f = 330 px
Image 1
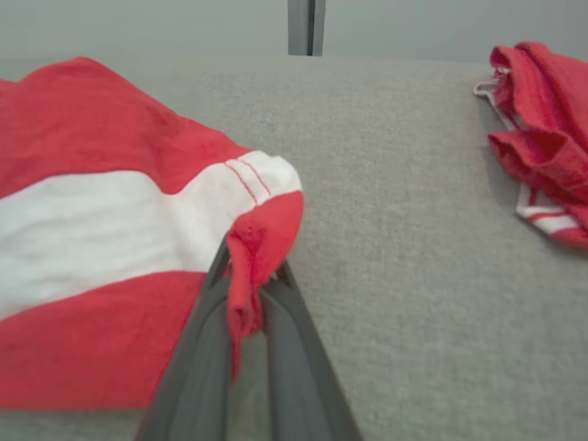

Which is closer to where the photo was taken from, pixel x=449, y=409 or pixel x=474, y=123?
Pixel x=449, y=409
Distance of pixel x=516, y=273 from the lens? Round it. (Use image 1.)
15 centimeters
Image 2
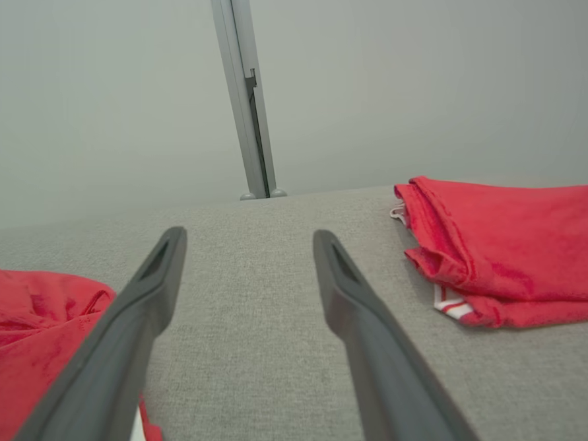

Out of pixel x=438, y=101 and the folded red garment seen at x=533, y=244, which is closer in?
The folded red garment seen at x=533, y=244
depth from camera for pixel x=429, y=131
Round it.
67 centimeters
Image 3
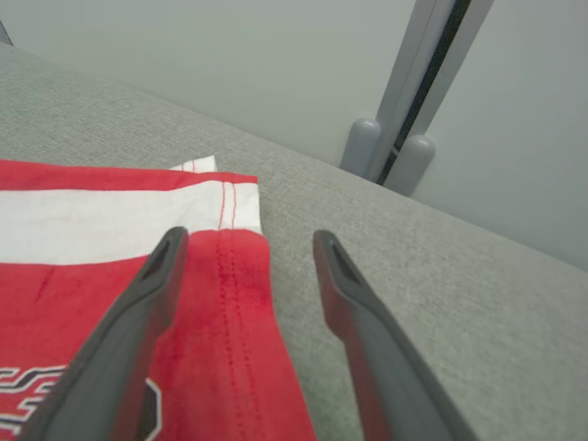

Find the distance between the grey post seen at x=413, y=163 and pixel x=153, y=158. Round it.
37 centimeters
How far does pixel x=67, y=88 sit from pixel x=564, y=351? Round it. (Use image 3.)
32 centimeters
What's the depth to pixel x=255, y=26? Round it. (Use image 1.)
59 centimeters
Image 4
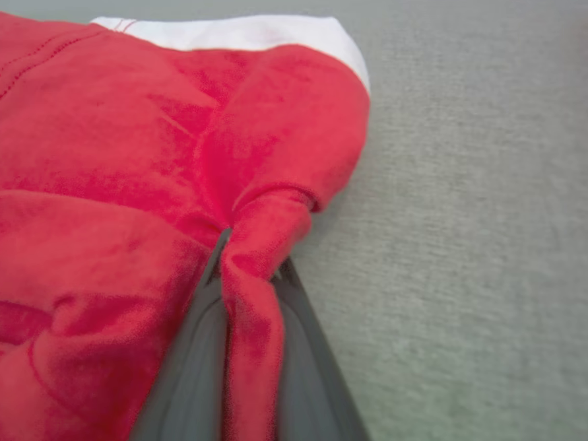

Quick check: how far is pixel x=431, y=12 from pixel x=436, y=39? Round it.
4 centimeters
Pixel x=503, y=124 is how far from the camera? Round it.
14 centimeters
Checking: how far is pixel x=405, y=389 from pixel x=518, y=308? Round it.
4 centimeters
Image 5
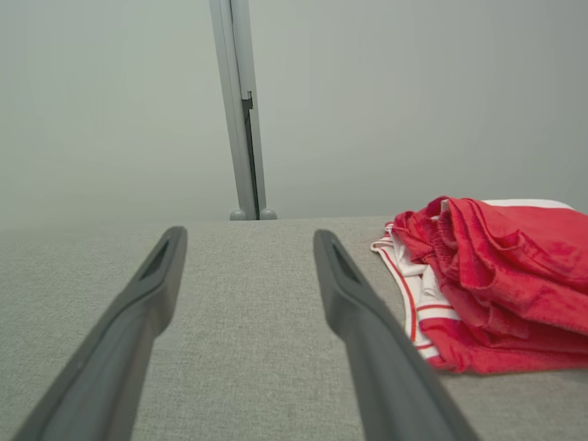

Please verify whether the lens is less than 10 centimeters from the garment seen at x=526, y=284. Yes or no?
No
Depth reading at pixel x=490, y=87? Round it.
62 centimeters
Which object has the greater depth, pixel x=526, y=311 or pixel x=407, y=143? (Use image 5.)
Pixel x=407, y=143
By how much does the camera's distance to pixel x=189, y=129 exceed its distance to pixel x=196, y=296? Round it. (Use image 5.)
37 centimeters
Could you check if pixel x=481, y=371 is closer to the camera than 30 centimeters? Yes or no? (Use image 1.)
Yes
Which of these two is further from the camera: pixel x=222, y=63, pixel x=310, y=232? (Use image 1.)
Pixel x=222, y=63
